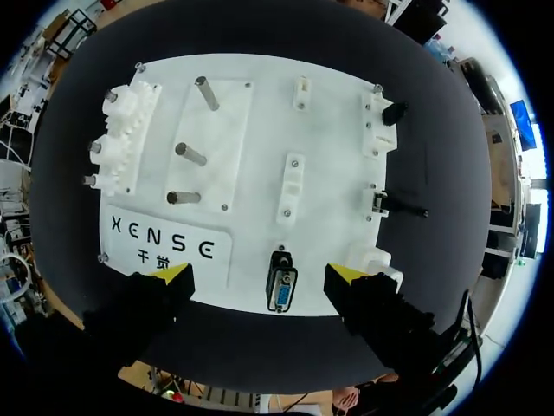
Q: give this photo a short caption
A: white test board between gripper fingers
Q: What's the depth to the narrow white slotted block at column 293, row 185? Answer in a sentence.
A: The distance between the lens and the narrow white slotted block at column 293, row 185 is 0.146 m.
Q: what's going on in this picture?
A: a fisheye view looks down at a white board with metal pegs, connectors and other fittings on a dark round table, with two yellow-tipped gripper fingers near the bottom and a cluttered room around it.
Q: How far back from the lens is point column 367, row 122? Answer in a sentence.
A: The camera sees point column 367, row 122 at a depth of 0.137 m.
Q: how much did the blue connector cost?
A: can't tell from the photo
